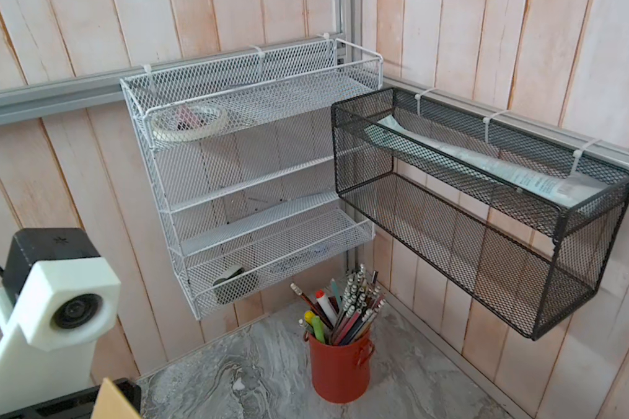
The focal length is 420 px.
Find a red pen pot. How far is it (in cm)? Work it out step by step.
Position in the image: (341, 369)
Edge pixels: (311, 370), (369, 365)
Size in pixels = sqrt((369 - 311)**2 + (370 - 365)**2) = 58 px
True size ~ 8.6 cm
Distance = focal length * true size / size in pixels = 420 * 8.6 / 58 = 62.3 cm
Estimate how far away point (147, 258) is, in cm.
65.9
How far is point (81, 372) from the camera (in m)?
0.21
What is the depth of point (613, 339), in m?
0.49
